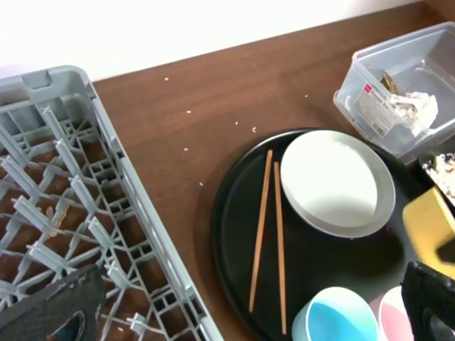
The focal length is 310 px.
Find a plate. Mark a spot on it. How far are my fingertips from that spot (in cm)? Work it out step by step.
Where the fingertips would meet: at (252, 280), depth ≈ 9.5 cm
Plate: at (336, 180), depth ≈ 49.8 cm
Ahead = object depth - fingertip depth = 49.8 - 9.5 = 40.3 cm
Right of the fingertips ≈ 13.2 cm
Down from the fingertips ≈ -1.9 cm
Straight-line distance = √(ahead² + right² + down²) = √(40.3² + 13.2² + (-1.9)²) = 42.4 cm
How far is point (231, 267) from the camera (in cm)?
40.0
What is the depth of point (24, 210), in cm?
31.9
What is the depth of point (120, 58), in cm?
51.6
